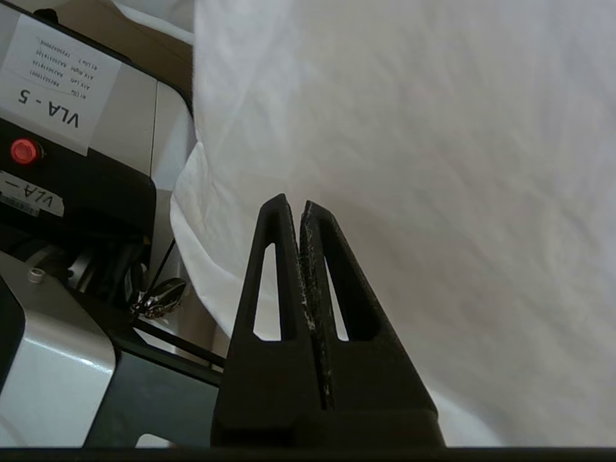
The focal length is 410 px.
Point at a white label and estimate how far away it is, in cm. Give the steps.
Position in the image: (56, 76)
Endpoints: (4, 62), (103, 108)
Apparent size = sqrt((103 - 4)^2 + (108 - 62)^2) = 109 px
Physical size: about 10.8 cm
Distance = focal length * physical size / apparent size = 410 * 10.8 / 109 = 40.6 cm
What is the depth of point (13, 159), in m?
0.425
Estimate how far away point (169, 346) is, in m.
0.256
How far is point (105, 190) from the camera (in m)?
0.429
